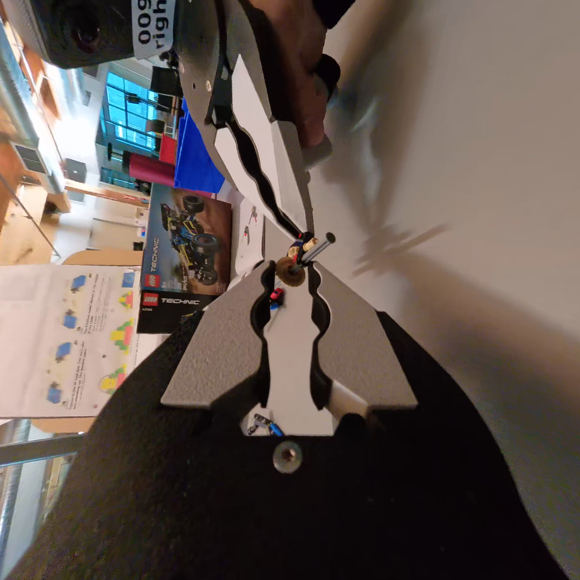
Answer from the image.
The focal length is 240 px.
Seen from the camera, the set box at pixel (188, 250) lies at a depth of 0.428 m.
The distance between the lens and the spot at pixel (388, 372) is 0.072 m.
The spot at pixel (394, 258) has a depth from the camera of 0.154 m.
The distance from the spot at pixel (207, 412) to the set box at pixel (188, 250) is 0.410 m.
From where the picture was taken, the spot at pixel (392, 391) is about 0.067 m away.
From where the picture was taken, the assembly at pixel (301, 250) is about 0.139 m away.
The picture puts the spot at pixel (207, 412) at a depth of 0.062 m.
